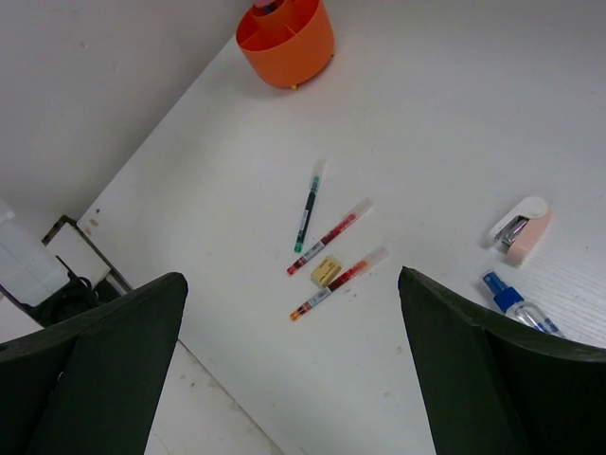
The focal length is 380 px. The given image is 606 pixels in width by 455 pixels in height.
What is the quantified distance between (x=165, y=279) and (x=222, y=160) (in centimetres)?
52.2

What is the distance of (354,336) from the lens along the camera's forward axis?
16.42 inches

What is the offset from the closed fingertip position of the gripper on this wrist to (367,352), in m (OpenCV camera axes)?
(0.073, 0.113, 0.255)

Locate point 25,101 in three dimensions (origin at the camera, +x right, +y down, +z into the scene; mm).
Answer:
(-467, -214, 617)

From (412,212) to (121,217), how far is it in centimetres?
51.0

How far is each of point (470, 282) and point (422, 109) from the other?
25.2cm

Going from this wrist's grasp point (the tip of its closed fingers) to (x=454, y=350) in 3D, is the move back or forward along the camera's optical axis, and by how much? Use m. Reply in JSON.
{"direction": "back", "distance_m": 0.054}

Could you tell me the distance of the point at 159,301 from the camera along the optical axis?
12.3 centimetres

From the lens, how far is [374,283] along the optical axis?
434mm

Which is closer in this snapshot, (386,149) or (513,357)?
(513,357)

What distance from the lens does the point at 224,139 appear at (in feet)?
2.133

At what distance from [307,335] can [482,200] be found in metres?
0.255

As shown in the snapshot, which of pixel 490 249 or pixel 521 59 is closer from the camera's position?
pixel 490 249

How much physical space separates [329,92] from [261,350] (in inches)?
15.92

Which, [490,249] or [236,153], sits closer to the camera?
[490,249]

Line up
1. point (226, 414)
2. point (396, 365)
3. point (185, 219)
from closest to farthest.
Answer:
point (396, 365)
point (226, 414)
point (185, 219)

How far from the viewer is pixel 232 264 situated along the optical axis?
1.729 ft

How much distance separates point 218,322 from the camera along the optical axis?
0.495 metres

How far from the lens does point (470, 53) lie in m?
0.522

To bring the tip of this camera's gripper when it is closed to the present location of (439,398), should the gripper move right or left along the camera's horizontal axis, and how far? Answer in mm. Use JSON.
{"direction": "right", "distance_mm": 44}

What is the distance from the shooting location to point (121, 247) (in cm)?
63.6

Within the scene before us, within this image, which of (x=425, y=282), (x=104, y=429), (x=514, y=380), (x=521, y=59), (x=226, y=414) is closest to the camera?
(x=514, y=380)

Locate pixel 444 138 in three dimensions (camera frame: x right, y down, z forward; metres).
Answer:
(0.180, -0.117, 0.479)

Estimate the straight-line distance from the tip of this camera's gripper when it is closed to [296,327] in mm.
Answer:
315

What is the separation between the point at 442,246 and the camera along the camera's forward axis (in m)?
0.421

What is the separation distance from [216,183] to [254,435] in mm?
374

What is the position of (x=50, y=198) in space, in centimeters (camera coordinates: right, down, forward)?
(-48.7, -6.0, 70.9)
